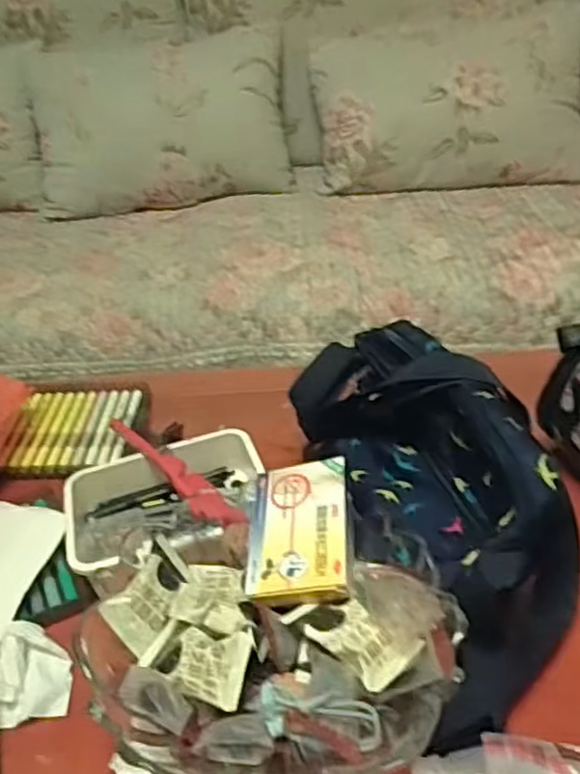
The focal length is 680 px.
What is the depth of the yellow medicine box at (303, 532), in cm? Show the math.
Edge pixels: (299, 464), (299, 603)
Real size ~ 9.5 cm
Size in the image = 603 - 464 = 139 px
Depth = focal length * real size / size in the image = 680 * 9.5 / 139 = 46.5 cm
